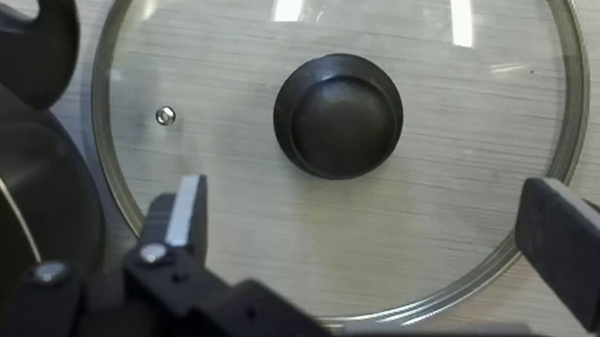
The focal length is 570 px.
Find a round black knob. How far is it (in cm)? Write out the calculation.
Location: (337, 105)
Opposite edges: (274, 116), (402, 116)
Apparent size = 402 - 274 = 128 px
Physical size ≈ 5.5 cm
Depth = focal length × physical size / apparent size = 570 × 5.5 / 128 = 24.5 cm
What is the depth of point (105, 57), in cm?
30.3
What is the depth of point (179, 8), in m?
0.297
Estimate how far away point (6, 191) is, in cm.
20.9
